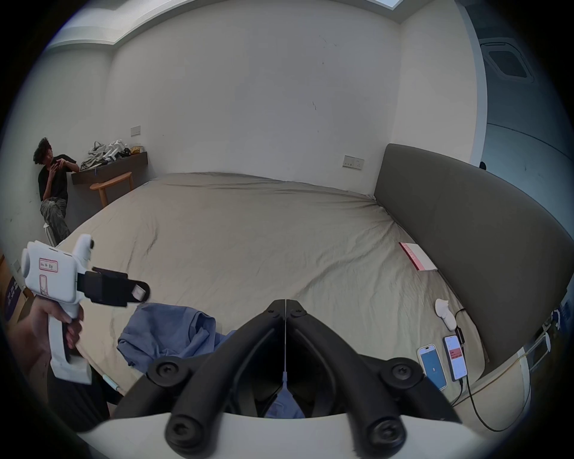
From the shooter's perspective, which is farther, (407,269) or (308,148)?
(308,148)

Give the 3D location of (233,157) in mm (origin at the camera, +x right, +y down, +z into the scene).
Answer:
(-460, -612, 1310)

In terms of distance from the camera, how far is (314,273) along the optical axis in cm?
53.7

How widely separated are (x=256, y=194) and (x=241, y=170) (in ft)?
1.554

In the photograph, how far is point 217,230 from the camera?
67.4 cm

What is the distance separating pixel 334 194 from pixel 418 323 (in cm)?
104.9

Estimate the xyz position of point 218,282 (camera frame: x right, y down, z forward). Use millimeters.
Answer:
(-199, 153, 455)

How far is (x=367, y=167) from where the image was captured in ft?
4.230

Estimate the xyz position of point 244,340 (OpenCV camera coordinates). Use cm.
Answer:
(-1.9, 5.0, 6.4)

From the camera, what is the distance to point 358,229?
0.824 metres

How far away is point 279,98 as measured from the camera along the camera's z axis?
41.44 inches

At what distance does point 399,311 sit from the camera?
41.6 centimetres

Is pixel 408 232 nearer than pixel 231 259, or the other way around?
pixel 231 259

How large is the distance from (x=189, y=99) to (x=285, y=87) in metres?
0.834

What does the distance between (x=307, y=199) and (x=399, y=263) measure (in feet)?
2.216

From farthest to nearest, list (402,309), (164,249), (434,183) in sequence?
(434,183) → (164,249) → (402,309)

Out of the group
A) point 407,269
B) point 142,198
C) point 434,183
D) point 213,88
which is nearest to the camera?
point 407,269

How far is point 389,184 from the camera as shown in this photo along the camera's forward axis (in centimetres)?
110.4

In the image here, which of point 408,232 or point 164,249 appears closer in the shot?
point 164,249

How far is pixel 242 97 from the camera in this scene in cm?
104.5

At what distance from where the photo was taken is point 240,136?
47.85 inches

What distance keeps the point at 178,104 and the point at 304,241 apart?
5.250 feet

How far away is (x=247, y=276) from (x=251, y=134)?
1.166 meters
